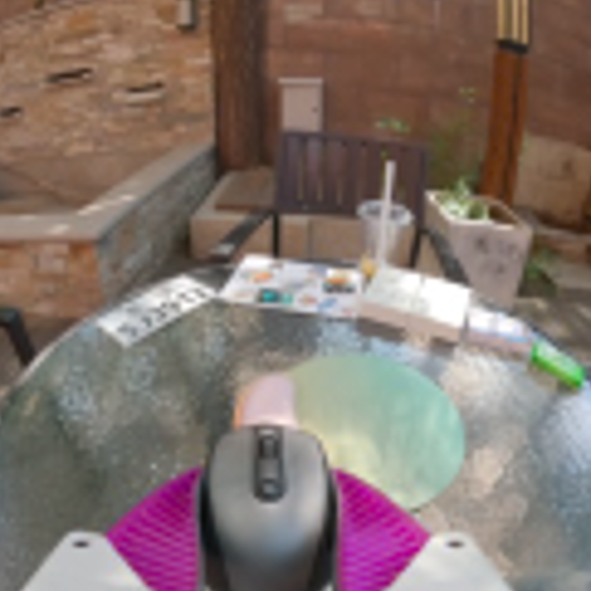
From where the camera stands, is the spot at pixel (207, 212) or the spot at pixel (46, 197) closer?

The spot at pixel (207, 212).

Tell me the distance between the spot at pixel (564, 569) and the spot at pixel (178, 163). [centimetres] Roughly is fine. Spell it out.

Two hundred seventy-four centimetres.

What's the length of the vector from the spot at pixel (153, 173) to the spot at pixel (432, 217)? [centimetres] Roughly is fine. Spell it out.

One hundred sixty centimetres.

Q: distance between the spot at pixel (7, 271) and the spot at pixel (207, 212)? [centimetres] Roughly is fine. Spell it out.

One hundred sixteen centimetres.

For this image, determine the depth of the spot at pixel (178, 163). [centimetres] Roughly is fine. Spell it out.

Two hundred fifty-seven centimetres.

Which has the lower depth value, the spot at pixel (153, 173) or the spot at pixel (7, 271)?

The spot at pixel (7, 271).

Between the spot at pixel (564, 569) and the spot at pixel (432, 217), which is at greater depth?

The spot at pixel (432, 217).

